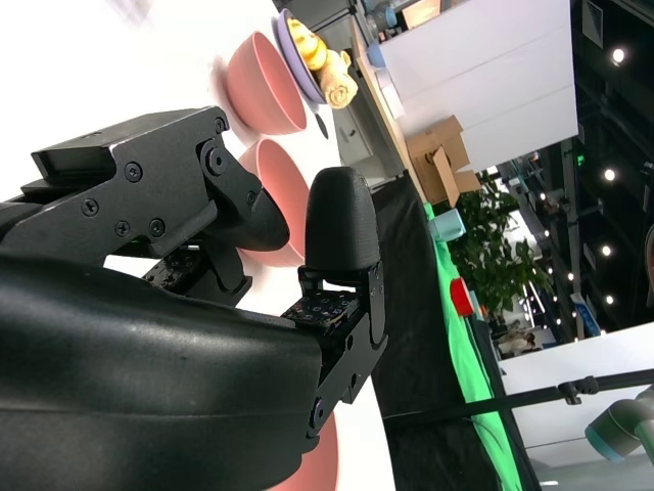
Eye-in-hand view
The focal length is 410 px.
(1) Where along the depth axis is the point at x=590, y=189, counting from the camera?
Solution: 414 centimeters.
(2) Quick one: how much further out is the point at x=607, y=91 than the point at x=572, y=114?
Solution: 111 centimeters.
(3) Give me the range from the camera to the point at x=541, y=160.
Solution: 418 centimeters.
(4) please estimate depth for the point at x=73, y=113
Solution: 24 centimeters.
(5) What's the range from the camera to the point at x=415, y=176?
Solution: 209 centimeters.
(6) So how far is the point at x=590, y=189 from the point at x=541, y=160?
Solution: 58 centimeters.
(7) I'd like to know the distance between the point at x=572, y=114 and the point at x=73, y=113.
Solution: 264 centimeters.
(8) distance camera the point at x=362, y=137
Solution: 197 centimeters.
